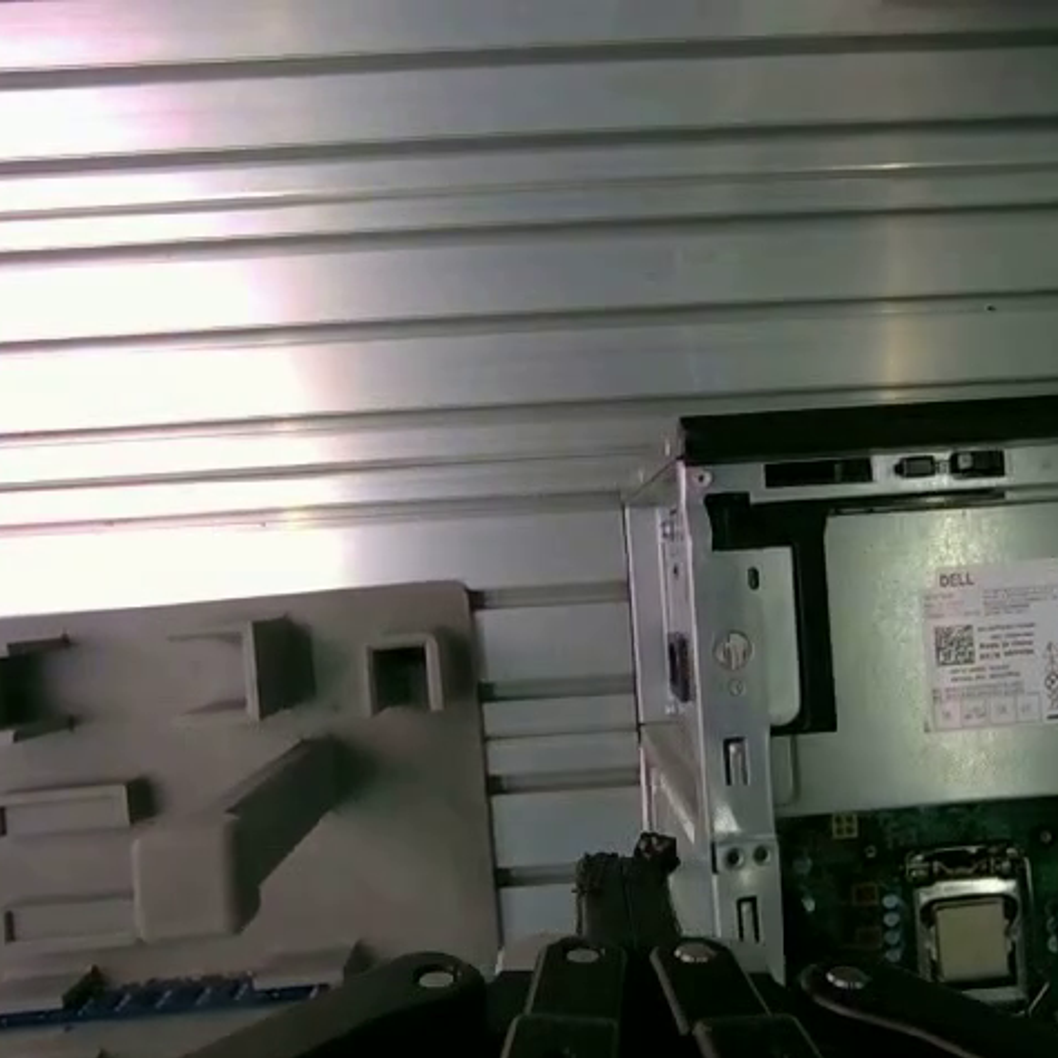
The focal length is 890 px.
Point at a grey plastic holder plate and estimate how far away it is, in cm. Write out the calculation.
Location: (114, 731)
Endpoints: (194, 607), (228, 973)
Apparent span = sqrt((228 - 194)^2 + (973 - 607)^2) = 368 px
True span ≈ 15.4 cm
Distance = focal length * true span / apparent span = 890 * 15.4 / 368 = 37.2 cm
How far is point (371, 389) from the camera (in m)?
0.382
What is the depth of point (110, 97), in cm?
38.4
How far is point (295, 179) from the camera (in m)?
0.385
